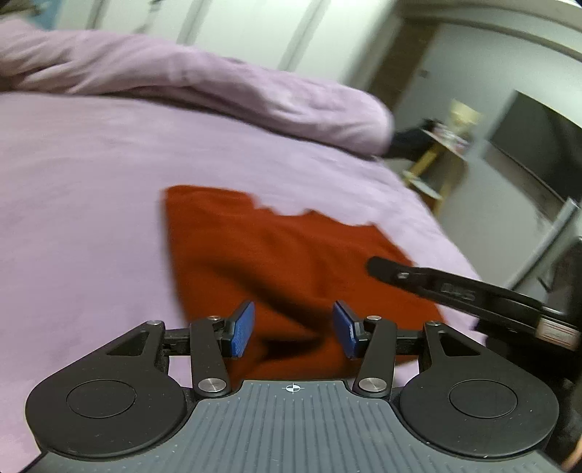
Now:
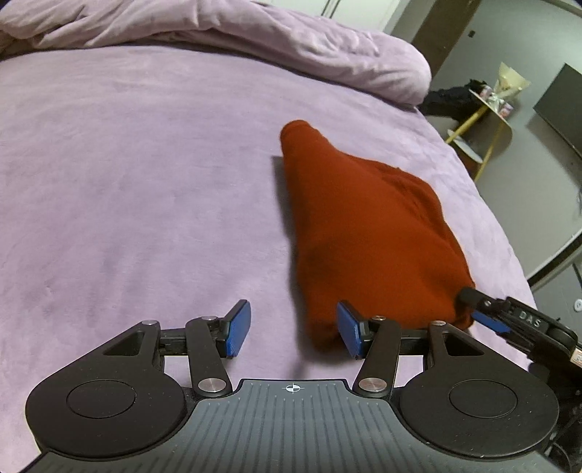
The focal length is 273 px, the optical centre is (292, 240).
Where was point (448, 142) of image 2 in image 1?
[407, 184]
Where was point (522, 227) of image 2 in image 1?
[485, 254]
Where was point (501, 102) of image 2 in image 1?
[455, 138]
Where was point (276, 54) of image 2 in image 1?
[247, 112]
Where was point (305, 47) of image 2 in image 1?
[275, 105]
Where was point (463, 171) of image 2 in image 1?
[425, 212]
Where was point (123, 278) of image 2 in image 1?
hidden
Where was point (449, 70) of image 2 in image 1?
[404, 113]
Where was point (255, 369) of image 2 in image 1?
hidden
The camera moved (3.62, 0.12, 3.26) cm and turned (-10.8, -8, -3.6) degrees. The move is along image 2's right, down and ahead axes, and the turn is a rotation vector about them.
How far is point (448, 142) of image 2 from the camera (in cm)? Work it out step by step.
Match in image 1: (407, 184)
Lens distortion: too large to triangulate
Estimated depth ≈ 164.7 cm
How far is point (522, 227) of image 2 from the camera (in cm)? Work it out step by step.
Match in image 1: (485, 254)
Lens distortion: too large to triangulate
Estimated depth ≈ 135.1 cm
